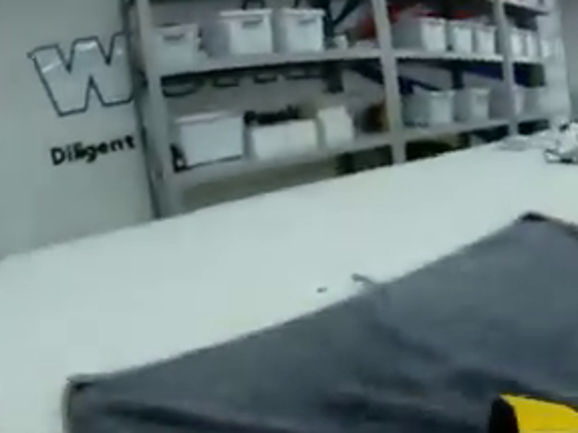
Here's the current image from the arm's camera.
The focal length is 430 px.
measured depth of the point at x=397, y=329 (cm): 39.5
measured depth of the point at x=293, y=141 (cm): 265.2
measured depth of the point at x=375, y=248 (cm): 62.9
